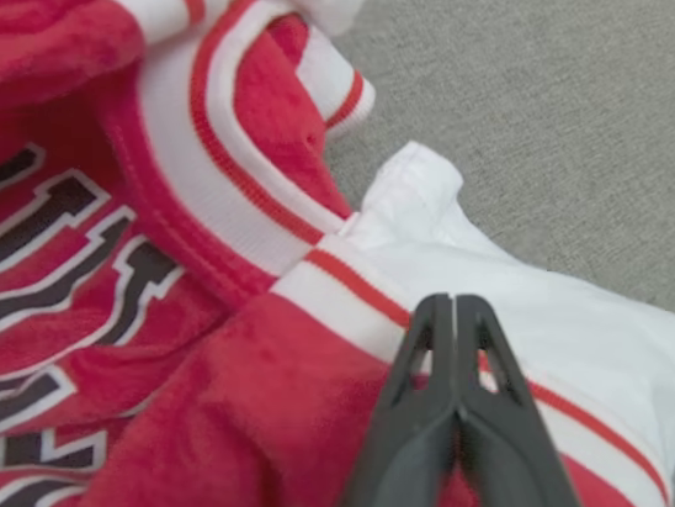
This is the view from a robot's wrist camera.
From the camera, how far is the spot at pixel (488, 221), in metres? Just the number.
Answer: 0.188
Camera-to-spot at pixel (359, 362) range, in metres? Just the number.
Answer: 0.113
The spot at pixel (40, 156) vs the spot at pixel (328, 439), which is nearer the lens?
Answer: spot at pixel (328, 439)
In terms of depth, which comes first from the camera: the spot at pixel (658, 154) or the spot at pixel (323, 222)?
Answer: spot at pixel (323, 222)
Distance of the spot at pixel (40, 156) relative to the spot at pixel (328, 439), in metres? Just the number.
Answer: 0.092
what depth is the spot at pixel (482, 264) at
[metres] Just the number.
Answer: 0.132
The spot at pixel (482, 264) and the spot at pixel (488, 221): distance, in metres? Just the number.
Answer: 0.060
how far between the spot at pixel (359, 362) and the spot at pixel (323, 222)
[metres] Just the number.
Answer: 0.033
